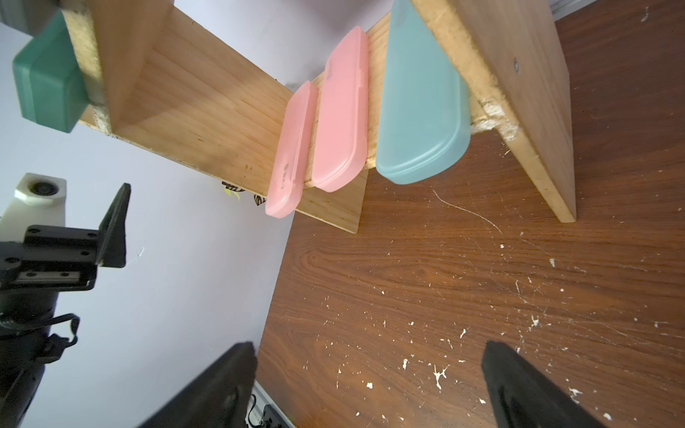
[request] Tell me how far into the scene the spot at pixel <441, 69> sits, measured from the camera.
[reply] ~17.6 cm
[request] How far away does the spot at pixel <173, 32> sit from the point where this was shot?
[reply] ~39.7 cm
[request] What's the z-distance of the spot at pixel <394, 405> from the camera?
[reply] ~37.5 cm
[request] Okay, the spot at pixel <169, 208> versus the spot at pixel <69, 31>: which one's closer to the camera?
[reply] the spot at pixel <69, 31>
